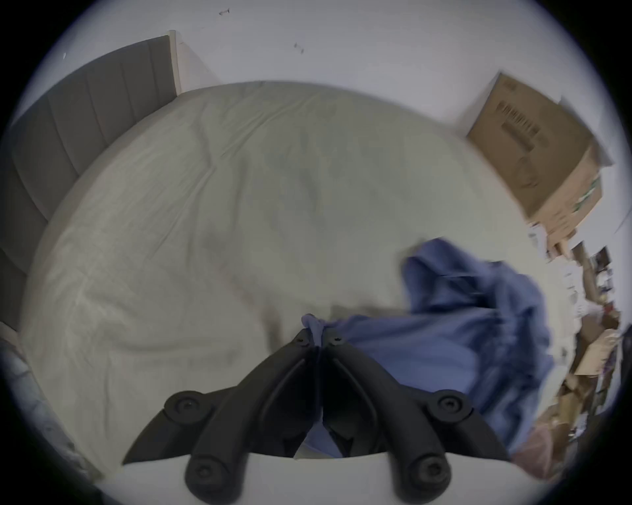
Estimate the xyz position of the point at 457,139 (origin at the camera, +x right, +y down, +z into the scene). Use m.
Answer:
(0.536, -0.435, 0.489)

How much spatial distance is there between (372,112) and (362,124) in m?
0.101

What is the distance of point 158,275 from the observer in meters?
0.117

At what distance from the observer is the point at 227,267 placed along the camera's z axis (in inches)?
5.30

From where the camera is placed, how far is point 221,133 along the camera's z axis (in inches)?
7.87

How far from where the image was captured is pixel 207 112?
22.3 centimetres

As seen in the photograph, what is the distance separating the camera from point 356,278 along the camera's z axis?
15.6 centimetres

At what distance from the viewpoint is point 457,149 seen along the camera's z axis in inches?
16.10

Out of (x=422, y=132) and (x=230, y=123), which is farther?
(x=422, y=132)

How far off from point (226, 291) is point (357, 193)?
0.164 meters

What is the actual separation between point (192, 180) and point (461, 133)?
42.06 inches

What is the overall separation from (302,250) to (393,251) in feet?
0.301

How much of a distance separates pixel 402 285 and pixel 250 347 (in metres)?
0.140

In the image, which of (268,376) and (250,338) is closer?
(268,376)

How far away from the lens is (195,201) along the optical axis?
151 mm

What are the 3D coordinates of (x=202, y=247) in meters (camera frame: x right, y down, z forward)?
(-0.093, -0.005, 0.136)

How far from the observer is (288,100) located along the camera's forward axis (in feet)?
0.921

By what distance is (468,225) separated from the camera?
0.241m

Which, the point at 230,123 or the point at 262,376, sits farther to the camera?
the point at 230,123

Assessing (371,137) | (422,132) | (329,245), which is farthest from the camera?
(422,132)

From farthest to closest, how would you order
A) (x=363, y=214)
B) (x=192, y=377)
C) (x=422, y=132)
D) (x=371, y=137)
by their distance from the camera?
(x=422, y=132), (x=371, y=137), (x=363, y=214), (x=192, y=377)

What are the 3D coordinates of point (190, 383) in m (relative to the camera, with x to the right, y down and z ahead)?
(-0.090, 0.093, 0.092)

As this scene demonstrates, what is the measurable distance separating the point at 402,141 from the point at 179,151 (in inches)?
14.69
